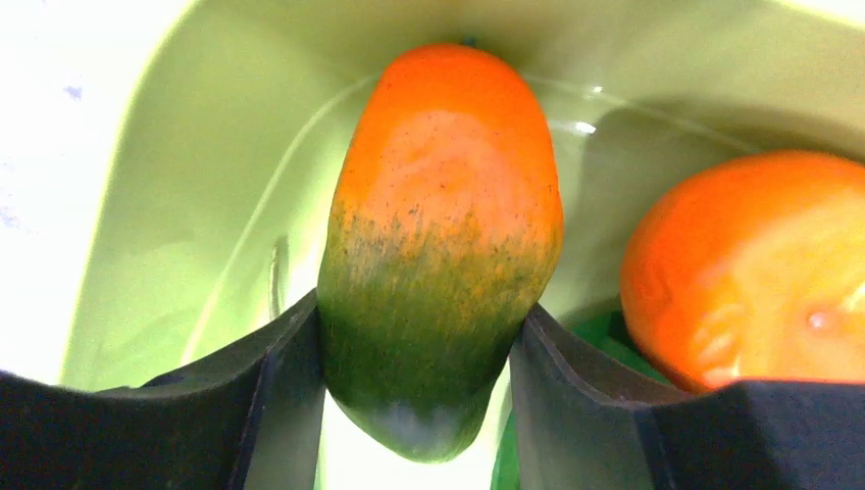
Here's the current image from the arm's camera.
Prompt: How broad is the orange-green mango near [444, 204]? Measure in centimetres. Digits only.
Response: 5.6

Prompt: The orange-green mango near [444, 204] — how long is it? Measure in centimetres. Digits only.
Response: 10.2

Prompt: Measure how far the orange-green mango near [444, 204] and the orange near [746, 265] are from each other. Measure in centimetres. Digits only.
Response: 7.2

